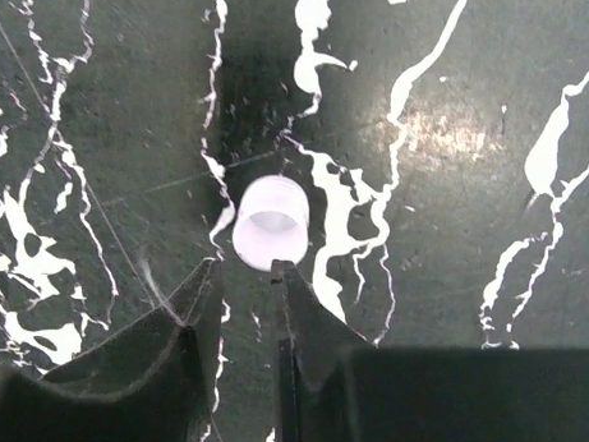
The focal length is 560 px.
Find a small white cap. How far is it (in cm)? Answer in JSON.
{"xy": [270, 235], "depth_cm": 15.9}
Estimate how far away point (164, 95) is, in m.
0.152
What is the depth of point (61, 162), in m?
0.165
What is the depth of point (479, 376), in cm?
3.3
